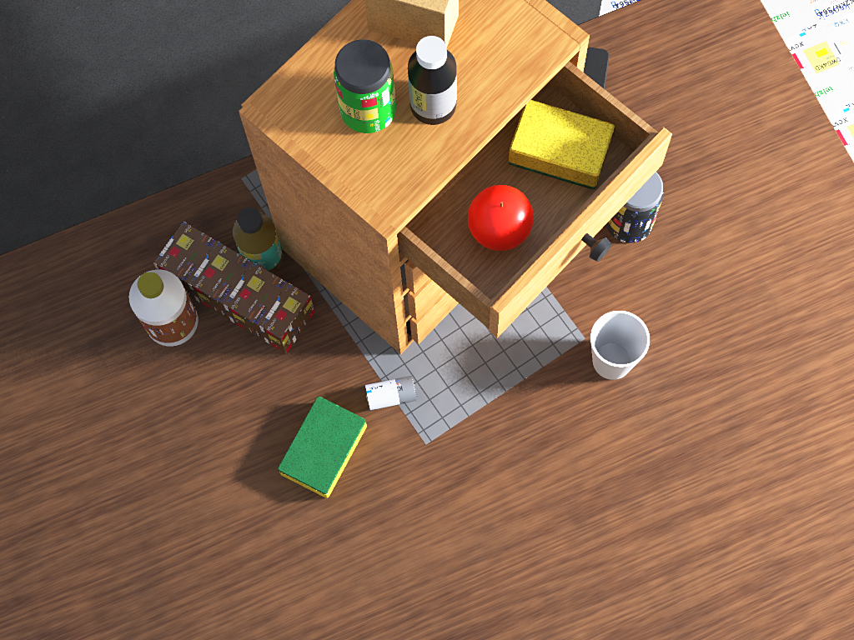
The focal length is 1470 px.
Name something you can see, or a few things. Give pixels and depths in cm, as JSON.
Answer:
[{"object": "battery", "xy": [390, 392], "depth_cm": 185.6}, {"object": "jar", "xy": [364, 86], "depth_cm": 145.3}]

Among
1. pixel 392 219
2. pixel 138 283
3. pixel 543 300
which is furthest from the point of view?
pixel 543 300

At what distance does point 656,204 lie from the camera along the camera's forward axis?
1.85 metres

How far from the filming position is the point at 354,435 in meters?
1.84

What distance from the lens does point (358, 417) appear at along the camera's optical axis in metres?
1.85

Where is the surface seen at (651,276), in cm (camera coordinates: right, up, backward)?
(29.6, 5.8, -193.3)

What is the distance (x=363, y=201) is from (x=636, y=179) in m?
0.30

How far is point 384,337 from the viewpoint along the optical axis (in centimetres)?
190.0

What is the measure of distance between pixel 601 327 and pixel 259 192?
0.50 meters

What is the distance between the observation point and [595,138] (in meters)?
1.61

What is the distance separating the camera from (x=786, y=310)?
1915 mm

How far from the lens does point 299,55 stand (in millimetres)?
1582

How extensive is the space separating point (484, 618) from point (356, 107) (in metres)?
0.67

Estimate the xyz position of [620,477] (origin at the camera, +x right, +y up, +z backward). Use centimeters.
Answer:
(24.4, -19.8, -185.1)

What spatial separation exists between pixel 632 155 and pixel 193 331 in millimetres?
654

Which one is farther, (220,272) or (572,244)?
(220,272)

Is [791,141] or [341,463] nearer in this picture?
[341,463]

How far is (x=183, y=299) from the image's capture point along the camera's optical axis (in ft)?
5.99
